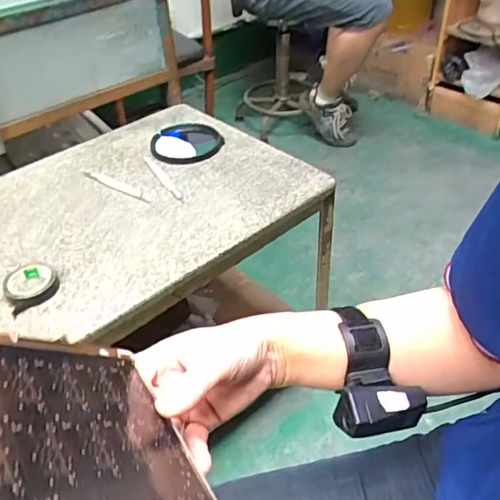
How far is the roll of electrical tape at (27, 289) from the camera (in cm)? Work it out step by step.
Endpoints: (5, 298), (57, 272)
True size: about 7.3 cm
Size in pixels = sqrt((57 - 5)^2 + (298 - 272)^2) = 58 px
Focal length: about 510 px
Distance from the camera = focal length * true size / size in pixels = 510 * 7.3 / 58 = 64.2 cm
